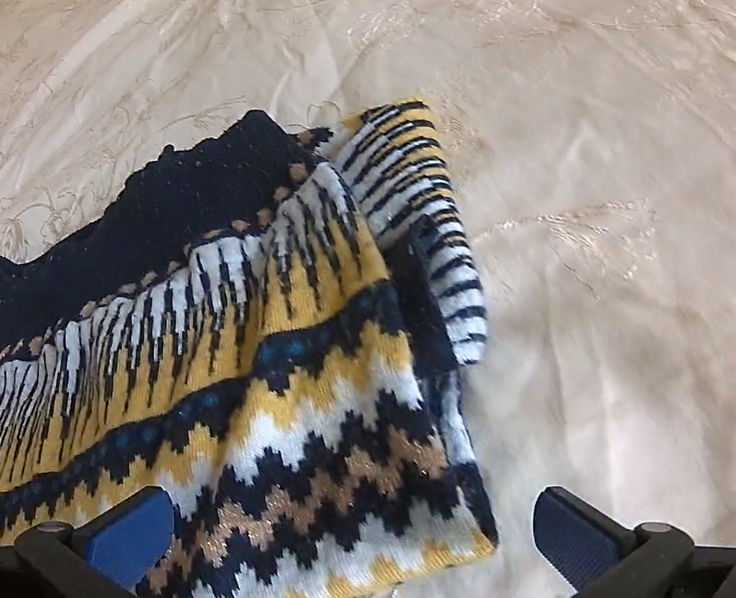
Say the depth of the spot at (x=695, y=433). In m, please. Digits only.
0.152
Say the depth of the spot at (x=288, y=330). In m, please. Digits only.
0.208
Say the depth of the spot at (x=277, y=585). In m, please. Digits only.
0.168
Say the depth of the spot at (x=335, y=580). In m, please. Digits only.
0.163
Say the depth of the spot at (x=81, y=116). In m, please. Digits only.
0.478
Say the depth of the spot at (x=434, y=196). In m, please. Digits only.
0.225
